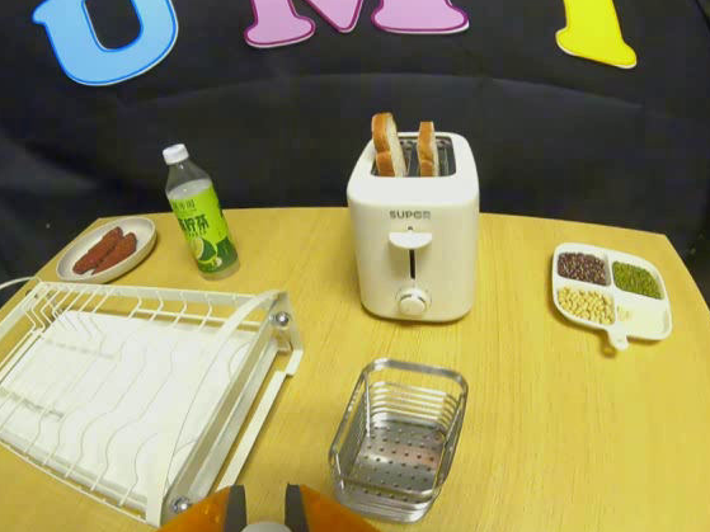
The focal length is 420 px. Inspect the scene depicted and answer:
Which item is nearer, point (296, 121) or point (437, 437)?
point (437, 437)

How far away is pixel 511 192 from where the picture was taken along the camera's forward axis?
0.666 m

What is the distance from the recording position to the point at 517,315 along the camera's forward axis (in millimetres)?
425

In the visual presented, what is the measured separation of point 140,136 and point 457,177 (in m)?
0.605

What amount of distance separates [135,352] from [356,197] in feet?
1.041

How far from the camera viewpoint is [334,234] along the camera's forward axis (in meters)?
0.603

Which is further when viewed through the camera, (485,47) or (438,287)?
(485,47)

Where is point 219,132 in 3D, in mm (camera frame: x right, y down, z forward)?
(-220, -272, 661)

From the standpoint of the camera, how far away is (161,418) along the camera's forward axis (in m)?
0.338

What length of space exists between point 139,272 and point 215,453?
41.0cm

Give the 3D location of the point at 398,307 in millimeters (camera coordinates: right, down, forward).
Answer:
(44, 47, 414)

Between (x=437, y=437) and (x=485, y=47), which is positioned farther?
(x=485, y=47)

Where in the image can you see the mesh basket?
(399, 438)

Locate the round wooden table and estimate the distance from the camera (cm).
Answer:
(589, 464), 26.3 cm

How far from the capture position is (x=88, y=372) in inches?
15.65

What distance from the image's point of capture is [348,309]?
1.510 feet

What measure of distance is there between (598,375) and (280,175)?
0.593 meters

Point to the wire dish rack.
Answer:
(120, 394)

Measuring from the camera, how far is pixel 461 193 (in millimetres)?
343

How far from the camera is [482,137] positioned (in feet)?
2.021
